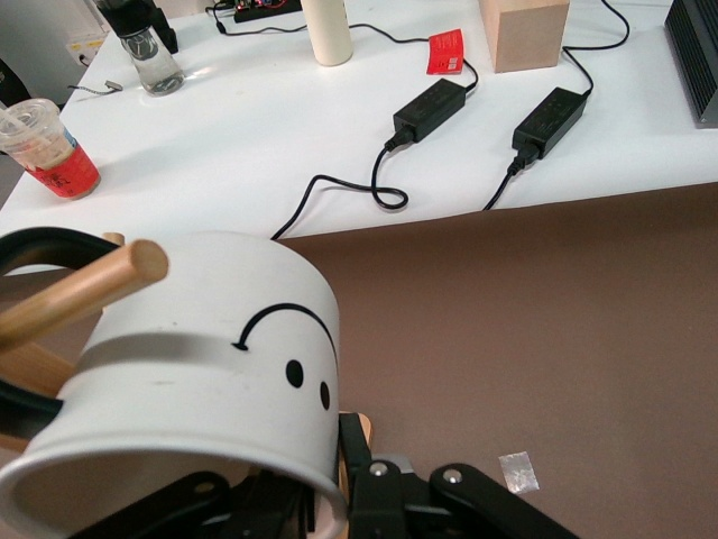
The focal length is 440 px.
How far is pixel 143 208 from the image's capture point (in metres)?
0.618

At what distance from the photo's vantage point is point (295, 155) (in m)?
0.629

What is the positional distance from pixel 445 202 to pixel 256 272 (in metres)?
0.425

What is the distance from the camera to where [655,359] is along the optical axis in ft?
1.263

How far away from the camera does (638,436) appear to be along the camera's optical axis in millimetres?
353

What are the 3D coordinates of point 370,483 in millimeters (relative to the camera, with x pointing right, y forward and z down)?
(2, 112, 54)

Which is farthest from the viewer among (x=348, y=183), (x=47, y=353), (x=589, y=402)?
(x=348, y=183)

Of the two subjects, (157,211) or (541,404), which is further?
(157,211)

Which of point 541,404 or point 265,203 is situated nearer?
point 541,404

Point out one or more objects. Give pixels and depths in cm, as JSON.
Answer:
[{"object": "drink cup", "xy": [51, 153], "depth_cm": 59.4}]

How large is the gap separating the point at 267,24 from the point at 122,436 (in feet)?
3.155

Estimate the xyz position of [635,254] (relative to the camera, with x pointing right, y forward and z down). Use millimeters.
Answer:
(283, 447, -21)

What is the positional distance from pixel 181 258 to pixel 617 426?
1.219 feet

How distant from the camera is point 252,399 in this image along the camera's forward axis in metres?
0.112

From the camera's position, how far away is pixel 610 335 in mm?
404

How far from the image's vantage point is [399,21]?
801 millimetres

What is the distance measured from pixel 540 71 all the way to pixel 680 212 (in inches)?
12.41

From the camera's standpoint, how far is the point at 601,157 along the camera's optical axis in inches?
21.24
